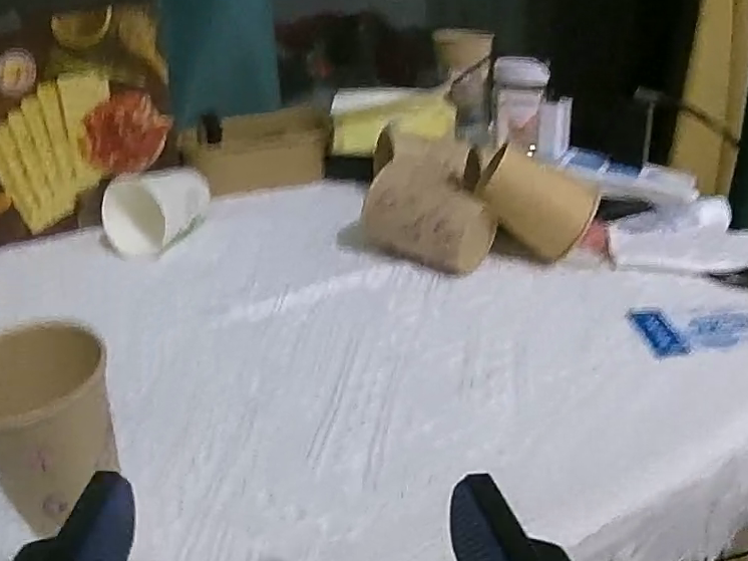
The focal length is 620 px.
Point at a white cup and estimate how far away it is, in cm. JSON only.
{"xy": [148, 211], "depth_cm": 51.2}
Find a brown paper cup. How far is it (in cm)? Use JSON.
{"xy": [26, 392], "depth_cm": 27.1}
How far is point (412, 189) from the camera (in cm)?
44.4
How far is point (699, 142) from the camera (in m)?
0.820
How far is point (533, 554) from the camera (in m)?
0.088
